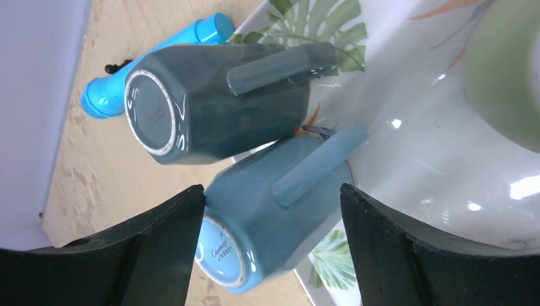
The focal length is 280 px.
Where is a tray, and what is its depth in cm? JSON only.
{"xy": [435, 165], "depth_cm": 18.2}
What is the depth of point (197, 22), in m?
0.230
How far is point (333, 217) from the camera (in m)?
0.178
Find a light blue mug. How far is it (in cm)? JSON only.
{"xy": [272, 213], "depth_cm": 14.4}
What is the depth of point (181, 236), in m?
0.110
